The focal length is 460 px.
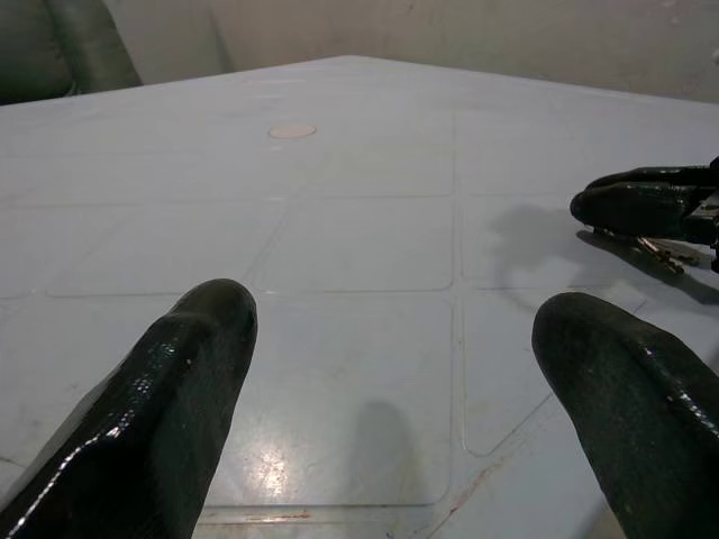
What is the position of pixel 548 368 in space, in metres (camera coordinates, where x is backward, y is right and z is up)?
(-0.099, 0.040, -0.021)

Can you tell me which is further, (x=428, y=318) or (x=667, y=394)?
(x=428, y=318)

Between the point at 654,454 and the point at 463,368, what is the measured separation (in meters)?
0.11

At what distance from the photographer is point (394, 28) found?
1.00 metres

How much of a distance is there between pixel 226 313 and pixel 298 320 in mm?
120

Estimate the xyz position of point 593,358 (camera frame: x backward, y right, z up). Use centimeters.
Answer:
(-8.2, 4.2, -1.6)

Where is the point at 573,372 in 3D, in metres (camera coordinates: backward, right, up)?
(-0.089, 0.041, -0.020)

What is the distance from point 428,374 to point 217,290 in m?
0.10

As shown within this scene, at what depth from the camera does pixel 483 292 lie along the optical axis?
0.22 m

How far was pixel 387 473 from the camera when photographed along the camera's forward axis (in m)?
0.14

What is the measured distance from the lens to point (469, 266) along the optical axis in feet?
0.77

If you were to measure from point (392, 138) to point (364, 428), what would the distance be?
32.7cm

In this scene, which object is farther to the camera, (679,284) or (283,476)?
(679,284)

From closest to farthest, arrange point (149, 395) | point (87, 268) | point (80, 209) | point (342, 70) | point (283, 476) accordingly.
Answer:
point (149, 395) → point (283, 476) → point (87, 268) → point (80, 209) → point (342, 70)

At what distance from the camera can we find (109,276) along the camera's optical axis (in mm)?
240

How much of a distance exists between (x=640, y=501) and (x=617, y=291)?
166 mm

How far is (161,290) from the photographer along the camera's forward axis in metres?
0.23

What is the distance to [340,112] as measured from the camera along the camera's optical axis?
20.46 inches

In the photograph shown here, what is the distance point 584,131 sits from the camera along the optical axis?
42.5 centimetres

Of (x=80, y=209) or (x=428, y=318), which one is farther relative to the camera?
(x=80, y=209)

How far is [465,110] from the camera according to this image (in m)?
0.51

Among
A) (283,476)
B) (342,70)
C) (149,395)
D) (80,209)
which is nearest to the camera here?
(149,395)
